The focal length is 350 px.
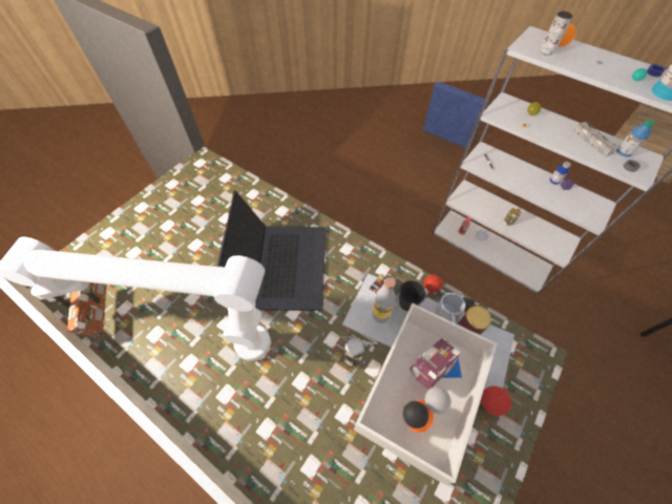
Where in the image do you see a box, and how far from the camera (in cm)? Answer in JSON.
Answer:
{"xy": [87, 312], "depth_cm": 106.2}

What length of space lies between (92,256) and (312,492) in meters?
0.799

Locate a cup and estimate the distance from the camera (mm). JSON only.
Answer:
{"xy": [411, 294], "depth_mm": 1216}

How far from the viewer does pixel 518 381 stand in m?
1.072

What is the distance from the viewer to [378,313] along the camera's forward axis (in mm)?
1115

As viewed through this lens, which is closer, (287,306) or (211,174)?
(287,306)

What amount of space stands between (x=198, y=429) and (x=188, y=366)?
7.37 inches

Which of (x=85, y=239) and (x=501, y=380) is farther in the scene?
(x=85, y=239)

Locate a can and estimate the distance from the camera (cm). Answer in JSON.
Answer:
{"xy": [354, 352], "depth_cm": 98.3}

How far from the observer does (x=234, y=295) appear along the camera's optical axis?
2.329 ft

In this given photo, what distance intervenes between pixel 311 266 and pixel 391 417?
554mm

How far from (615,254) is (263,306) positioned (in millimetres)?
2381

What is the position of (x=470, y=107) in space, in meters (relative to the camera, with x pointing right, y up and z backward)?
(0.997, 1.066, -2.617)

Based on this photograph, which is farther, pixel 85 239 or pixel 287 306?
pixel 85 239

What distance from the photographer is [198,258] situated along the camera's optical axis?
1.303 meters

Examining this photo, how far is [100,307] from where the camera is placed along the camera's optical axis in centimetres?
110.9

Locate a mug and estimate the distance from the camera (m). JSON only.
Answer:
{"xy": [452, 306], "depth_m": 1.200}

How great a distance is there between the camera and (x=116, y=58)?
4.656ft

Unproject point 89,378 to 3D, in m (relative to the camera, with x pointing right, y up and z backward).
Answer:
(-1.305, -0.671, -1.879)

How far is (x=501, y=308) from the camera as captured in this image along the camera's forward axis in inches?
83.27

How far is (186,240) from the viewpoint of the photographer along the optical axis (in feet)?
4.416
